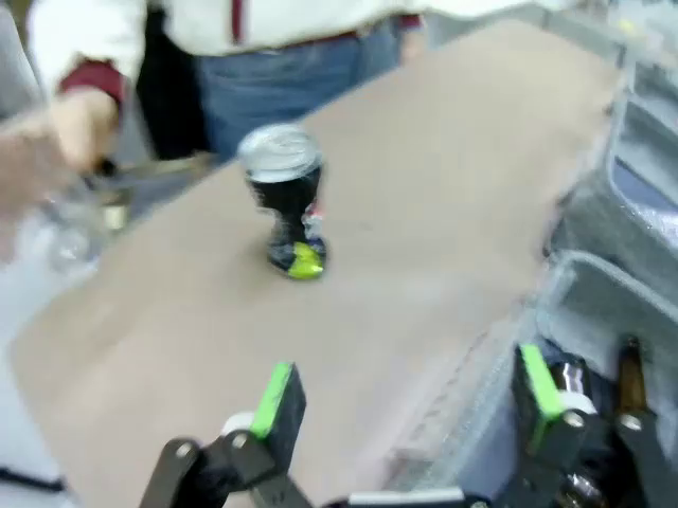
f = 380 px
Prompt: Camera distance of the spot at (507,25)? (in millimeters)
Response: Estimated at 763 mm.

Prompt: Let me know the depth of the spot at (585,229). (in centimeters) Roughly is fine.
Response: The camera is 31 cm from the spot at (585,229).

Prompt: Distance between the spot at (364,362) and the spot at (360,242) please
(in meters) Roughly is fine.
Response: About 0.12 m, straight-line.

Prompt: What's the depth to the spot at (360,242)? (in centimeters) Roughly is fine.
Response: Maybe 37 cm.

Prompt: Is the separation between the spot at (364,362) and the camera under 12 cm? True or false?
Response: False.

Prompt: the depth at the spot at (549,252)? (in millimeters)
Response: Approximately 360 mm.

